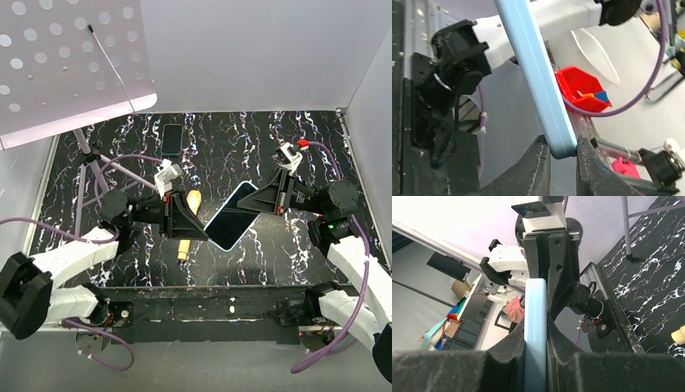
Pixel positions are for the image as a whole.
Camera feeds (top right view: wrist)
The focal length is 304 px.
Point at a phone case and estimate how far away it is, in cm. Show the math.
Pixel: (517, 31)
Endpoints: (507, 39), (538, 27)
Size in the image = √((538 − 507)² + (39 − 27)²) = 33 px
Actual size ≈ 1.3 cm
Depth = focal length × actual size / size in the image = 304 × 1.3 / 33 = 12.0 cm
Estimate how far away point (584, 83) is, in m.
0.967
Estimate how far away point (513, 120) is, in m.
0.656
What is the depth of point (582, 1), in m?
0.460
